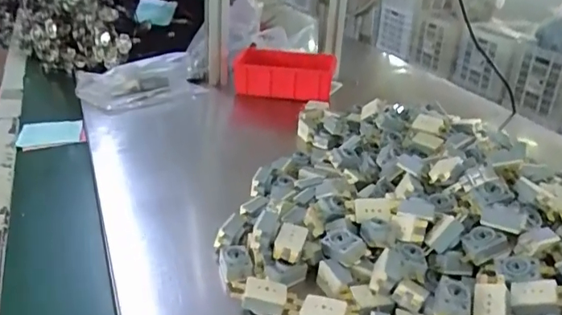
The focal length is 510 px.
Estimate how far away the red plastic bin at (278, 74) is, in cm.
104.3
